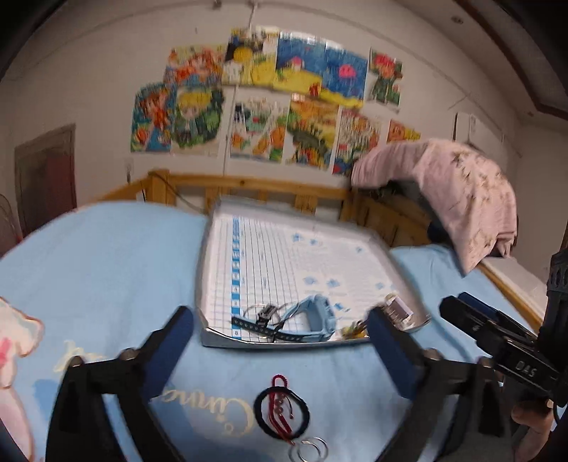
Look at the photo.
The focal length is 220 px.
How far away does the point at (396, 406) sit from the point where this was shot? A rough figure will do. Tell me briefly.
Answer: Depth: 7 inches.
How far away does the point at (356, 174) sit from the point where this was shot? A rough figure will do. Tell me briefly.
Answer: Depth: 39 inches.
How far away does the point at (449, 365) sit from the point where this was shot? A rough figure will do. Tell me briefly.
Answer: Depth: 2 inches.
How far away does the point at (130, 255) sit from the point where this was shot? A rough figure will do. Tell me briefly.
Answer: Depth: 9 inches.
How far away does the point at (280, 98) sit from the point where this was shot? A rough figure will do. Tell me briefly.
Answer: Depth: 35 inches.
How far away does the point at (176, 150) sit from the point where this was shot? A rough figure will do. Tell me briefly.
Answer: Depth: 37 inches.
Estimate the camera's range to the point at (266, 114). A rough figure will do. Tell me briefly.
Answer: Looks like 36 inches.
